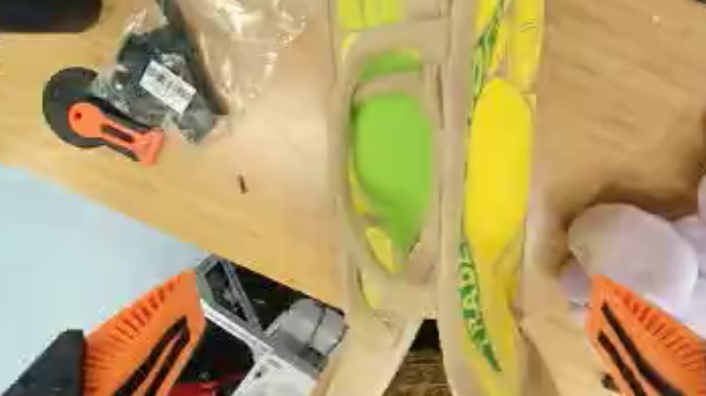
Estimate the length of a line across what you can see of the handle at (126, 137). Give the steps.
Physical span ≈ 10.4 cm
Edges: (69, 113), (159, 151)
Span in pixels = √((159 − 69)² + (151 − 113)²) = 98 px
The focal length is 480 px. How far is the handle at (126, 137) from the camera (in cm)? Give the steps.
Distance from the camera = focal length × physical span / span in pixels = 480 × 10.4 / 98 = 50.9 cm
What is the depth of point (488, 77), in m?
0.385
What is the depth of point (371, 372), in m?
0.288
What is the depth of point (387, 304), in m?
0.285
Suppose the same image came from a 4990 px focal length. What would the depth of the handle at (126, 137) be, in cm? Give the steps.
Distance from the camera = focal length × physical span / span in pixels = 4990 × 10.4 / 98 = 529.6 cm
